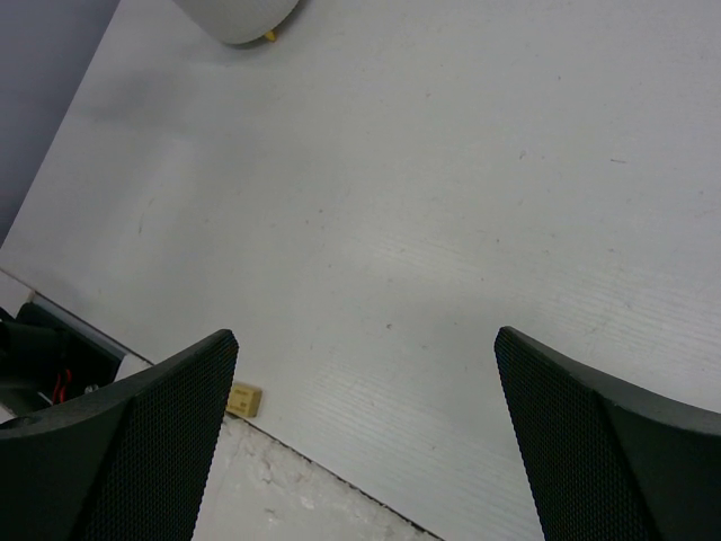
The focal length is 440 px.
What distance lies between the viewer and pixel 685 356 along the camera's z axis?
25.2cm

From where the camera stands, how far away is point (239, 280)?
407 millimetres

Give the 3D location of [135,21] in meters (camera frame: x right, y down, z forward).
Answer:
(-0.325, -0.355, 0.608)

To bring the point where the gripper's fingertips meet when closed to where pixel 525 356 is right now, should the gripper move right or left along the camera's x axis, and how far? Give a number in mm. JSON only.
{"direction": "right", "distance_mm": 45}

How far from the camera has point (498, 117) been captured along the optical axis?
1.115 feet

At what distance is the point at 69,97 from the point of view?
26.00 inches

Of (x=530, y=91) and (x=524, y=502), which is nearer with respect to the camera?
(x=524, y=502)

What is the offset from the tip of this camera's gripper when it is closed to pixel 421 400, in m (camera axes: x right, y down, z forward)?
(0.038, 0.068, 0.159)

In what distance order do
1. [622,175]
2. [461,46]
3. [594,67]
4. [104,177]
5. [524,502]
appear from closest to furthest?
[524,502], [622,175], [594,67], [461,46], [104,177]

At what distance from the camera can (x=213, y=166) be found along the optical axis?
0.462m

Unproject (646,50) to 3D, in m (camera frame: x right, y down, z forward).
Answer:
(0.194, -0.159, 0.306)

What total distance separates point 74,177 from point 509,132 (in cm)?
54.5

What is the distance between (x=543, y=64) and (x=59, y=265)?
569mm

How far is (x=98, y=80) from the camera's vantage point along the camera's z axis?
0.610m

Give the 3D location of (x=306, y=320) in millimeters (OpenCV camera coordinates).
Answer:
(-51, 35, 364)

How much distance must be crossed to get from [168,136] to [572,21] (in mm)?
426

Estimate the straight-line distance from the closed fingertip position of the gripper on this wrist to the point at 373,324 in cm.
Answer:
19.1

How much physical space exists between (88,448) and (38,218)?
0.654m

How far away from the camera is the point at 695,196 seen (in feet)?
0.887

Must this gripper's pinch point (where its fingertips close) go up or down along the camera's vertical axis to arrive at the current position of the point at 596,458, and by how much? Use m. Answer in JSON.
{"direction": "down", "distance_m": 0.017}

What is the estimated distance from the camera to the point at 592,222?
0.958 ft

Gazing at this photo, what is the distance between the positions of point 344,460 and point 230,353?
0.685 ft

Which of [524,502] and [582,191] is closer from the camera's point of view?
[524,502]

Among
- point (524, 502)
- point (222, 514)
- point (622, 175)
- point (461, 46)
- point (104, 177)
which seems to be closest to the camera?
point (524, 502)

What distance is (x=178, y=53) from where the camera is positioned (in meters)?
0.544

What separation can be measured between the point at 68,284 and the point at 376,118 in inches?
16.19

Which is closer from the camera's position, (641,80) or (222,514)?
(641,80)
